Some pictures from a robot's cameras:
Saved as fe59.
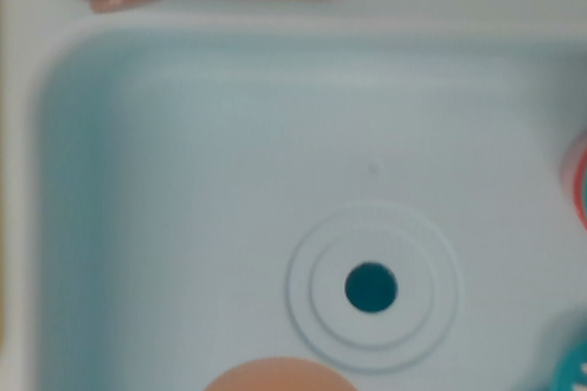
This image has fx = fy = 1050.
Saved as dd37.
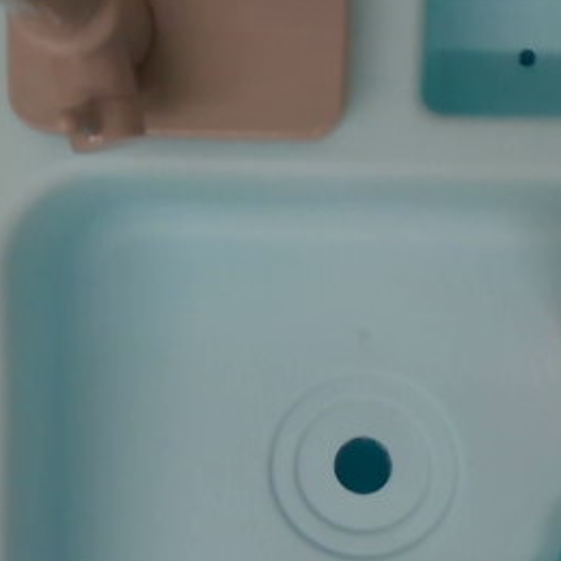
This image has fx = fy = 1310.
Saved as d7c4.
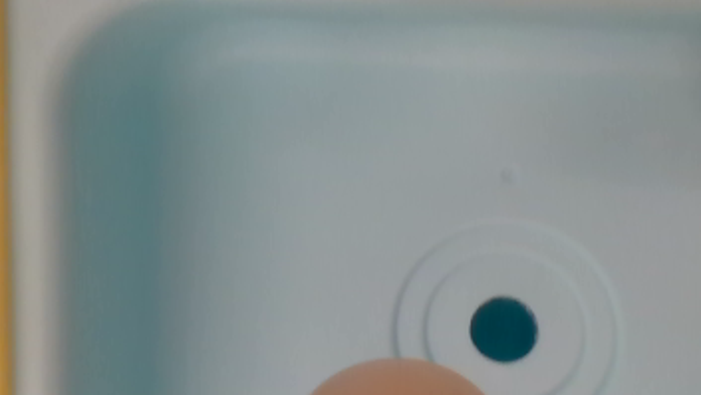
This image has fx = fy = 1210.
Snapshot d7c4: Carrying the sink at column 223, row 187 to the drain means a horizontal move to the right in the frame.
